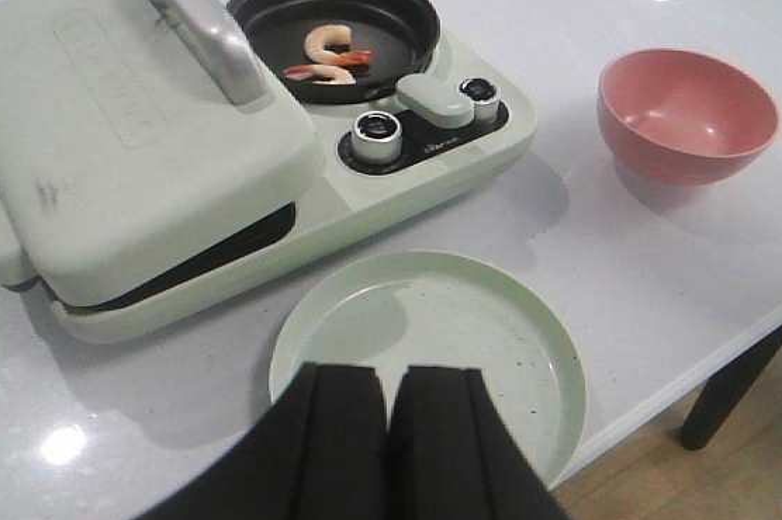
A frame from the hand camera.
The true width of the pink bowl is 13.2 cm.
As far as I can tell, the pink bowl is 57.3 cm from the camera.
